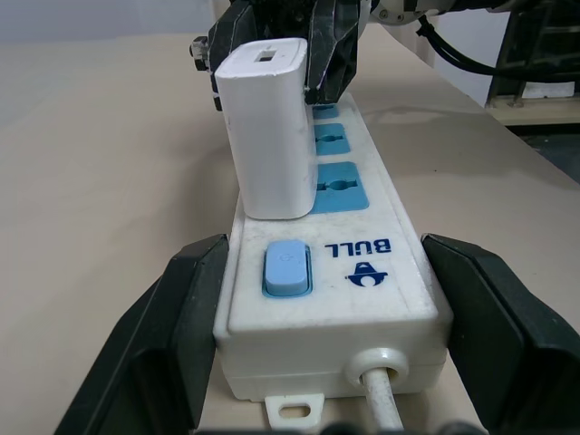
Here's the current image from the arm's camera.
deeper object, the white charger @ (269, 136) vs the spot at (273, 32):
The spot at (273, 32)
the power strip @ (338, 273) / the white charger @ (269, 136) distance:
4.0 centimetres
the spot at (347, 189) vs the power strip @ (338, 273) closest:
The power strip @ (338, 273)
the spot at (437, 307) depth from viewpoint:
8.1 centimetres
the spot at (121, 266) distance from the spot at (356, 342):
10.6 centimetres
